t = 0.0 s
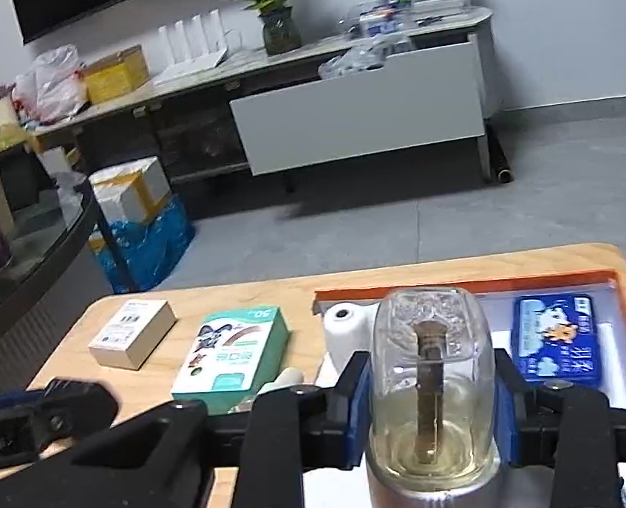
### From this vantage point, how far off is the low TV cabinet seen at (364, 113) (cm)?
128

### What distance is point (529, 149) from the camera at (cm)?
152

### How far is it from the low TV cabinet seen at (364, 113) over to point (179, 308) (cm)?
86

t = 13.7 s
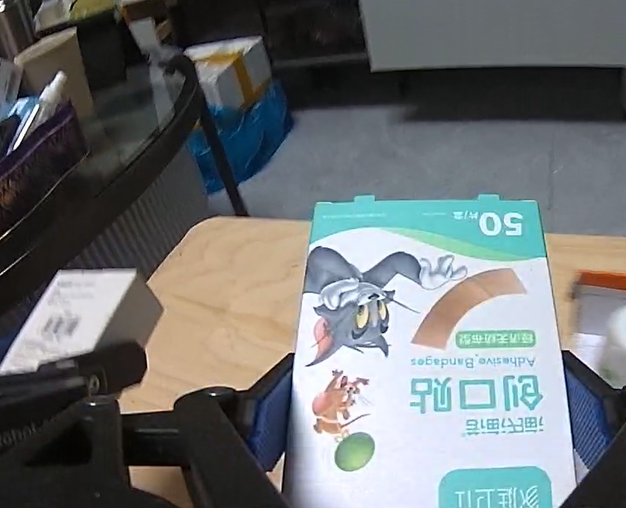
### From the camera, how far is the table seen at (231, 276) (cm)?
42

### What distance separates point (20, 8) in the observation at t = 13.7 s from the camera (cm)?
61

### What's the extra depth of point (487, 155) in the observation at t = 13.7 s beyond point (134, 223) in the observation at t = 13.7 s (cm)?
55

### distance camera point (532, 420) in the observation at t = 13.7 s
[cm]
11

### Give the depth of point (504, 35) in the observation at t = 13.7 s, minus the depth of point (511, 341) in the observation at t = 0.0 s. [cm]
70

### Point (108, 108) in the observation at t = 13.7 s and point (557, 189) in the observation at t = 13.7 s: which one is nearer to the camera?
point (108, 108) in the observation at t = 13.7 s

